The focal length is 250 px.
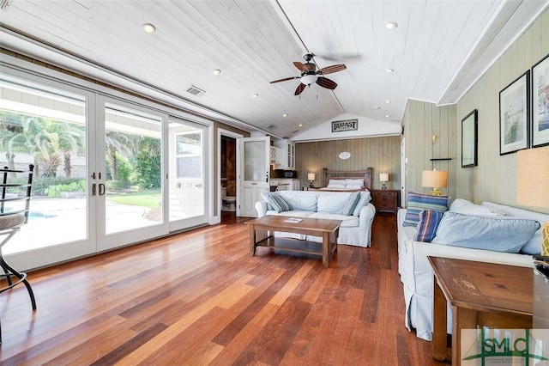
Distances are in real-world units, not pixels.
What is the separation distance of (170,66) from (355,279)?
3.49m

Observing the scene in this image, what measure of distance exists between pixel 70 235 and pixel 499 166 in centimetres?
514

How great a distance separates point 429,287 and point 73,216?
3.95 meters

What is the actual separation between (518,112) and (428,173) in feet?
5.18

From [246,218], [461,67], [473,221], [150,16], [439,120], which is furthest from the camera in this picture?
[246,218]

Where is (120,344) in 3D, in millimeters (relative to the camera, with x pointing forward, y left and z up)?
(1560, 978, -1021)

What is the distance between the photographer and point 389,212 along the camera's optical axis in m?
7.55

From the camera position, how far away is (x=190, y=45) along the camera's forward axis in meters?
2.99

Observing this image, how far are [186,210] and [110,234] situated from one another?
1643 millimetres

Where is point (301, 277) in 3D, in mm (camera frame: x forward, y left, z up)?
(2605, -287, -1005)

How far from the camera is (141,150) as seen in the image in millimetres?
4078

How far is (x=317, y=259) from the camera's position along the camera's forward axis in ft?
10.6

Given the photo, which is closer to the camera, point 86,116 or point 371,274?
point 371,274

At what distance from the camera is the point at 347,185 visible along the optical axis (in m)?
7.95

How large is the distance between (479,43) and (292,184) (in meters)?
6.07

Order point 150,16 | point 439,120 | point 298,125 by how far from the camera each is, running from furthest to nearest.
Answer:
point 298,125
point 439,120
point 150,16

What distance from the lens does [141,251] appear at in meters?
3.55

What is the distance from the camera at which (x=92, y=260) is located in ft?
10.3

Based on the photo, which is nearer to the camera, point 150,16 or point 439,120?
point 150,16

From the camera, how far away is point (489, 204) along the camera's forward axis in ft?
8.77

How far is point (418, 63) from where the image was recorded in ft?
10.6

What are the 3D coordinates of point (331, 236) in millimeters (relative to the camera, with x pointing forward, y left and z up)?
(3258, -757, -711)

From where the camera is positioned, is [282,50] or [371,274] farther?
[282,50]
